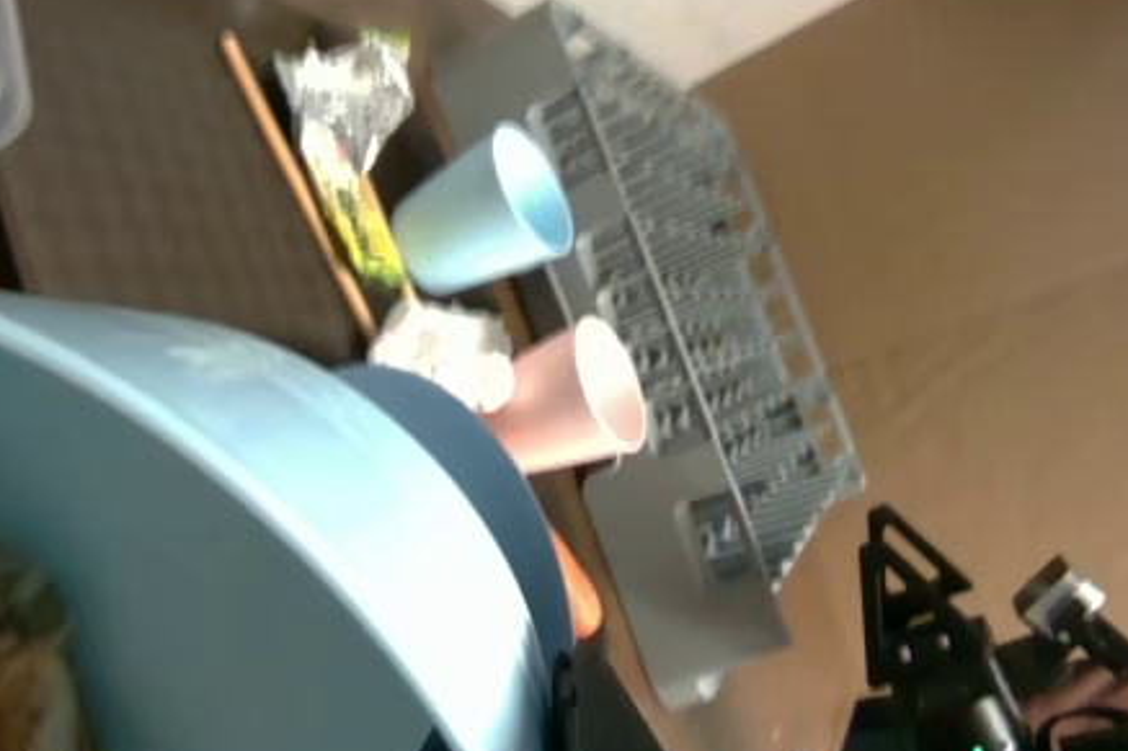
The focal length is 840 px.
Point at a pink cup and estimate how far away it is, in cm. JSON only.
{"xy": [571, 421], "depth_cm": 43.3}
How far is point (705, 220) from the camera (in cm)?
95.0
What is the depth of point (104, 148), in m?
0.329
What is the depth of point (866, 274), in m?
1.023
